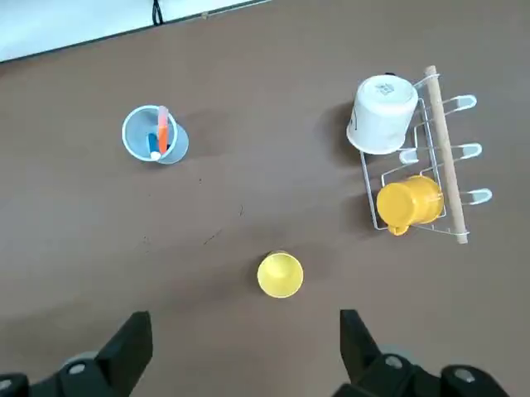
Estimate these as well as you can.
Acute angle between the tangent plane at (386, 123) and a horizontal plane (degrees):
56
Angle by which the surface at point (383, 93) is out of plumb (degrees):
54
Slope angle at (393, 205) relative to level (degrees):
53
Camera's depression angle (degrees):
88
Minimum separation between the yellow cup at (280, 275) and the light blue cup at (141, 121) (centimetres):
23.5
